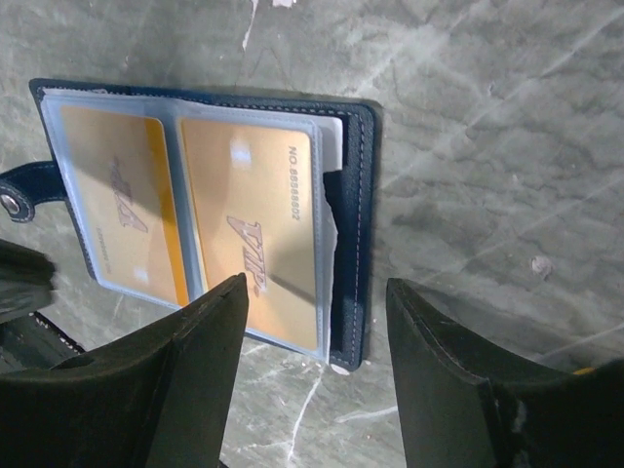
**I'd like the distance from the camera to the surface at (139, 93). Tell me briefly.**
Close to 16.2 centimeters.

**Give an estimate of the distance between the surface at (222, 51) and the surface at (139, 93). Tell me briefly.**
Somewhere around 4.0 centimeters.

**depth check: the surface at (469, 90) vs the surface at (222, 51), which is farther
Answer in a sentence.**
The more distant is the surface at (222, 51).

**What's the camera depth reading for the surface at (137, 56)? Tell me briefly.**
16.3 centimeters, roughly.

**Estimate how far from the lens the surface at (616, 275) is. Answer in a sentence.**
It's about 11.4 centimeters away.

**The surface at (206, 160) or the surface at (279, 36), farther from camera? Answer in a sentence.**
It would be the surface at (206, 160).

